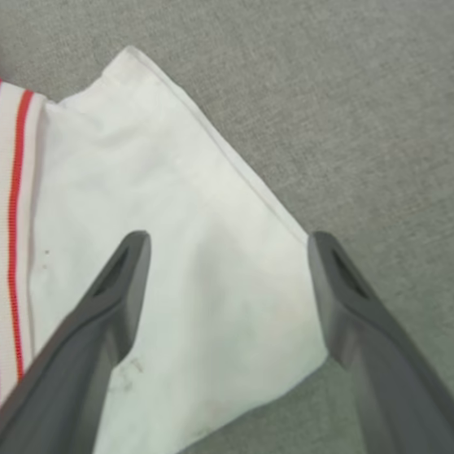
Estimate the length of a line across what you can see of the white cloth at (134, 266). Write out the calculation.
True size ≈ 13.9 cm
Edge pixels: (43, 107), (225, 423)
Size in the image = √((225 − 43)² + (423 − 107)²) = 365 px
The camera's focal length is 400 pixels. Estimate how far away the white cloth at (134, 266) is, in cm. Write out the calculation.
Distance from the camera = focal length × true size ÷ size in the image = 400 × 13.9 ÷ 365 = 15.2 cm
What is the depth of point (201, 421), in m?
0.132
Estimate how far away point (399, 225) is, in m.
0.136
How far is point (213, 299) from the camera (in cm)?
13.7
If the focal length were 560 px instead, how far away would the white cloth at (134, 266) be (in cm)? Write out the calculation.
Distance from the camera = focal length × true size ÷ size in the image = 560 × 13.9 ÷ 365 = 21.3 cm
